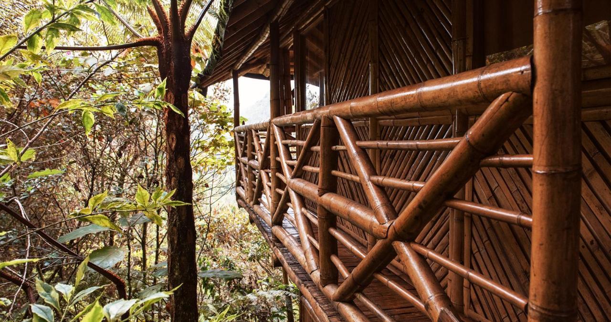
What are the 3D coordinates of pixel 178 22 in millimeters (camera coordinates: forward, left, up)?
(2094, 806, 883)

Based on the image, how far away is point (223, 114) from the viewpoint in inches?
219

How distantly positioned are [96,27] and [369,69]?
3.46m

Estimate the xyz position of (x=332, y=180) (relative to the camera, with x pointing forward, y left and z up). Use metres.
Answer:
(1.76, -0.15, -0.10)

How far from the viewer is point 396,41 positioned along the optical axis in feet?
8.31

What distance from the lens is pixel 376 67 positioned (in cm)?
271

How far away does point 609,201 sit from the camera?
129cm

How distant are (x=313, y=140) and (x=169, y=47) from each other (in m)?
1.14

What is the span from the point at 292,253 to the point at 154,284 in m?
1.96

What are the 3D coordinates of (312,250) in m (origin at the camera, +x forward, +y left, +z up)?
(2.04, -0.04, -0.55)

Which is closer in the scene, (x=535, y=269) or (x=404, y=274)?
(x=535, y=269)

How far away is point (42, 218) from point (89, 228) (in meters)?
3.00

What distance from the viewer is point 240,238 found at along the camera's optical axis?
7.66 metres

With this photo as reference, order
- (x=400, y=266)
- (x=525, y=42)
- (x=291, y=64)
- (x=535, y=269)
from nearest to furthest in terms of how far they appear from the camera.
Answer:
(x=535, y=269) → (x=525, y=42) → (x=400, y=266) → (x=291, y=64)

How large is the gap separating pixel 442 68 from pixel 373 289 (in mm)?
1474

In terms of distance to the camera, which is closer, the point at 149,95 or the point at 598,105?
the point at 598,105

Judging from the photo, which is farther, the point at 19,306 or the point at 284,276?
the point at 284,276

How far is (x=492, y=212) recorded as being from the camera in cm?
85

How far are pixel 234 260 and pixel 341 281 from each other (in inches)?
206

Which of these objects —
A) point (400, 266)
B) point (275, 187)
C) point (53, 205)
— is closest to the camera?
point (400, 266)

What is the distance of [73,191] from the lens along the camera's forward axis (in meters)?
4.26

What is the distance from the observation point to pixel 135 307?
0.73 meters

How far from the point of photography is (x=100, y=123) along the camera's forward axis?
12.5ft
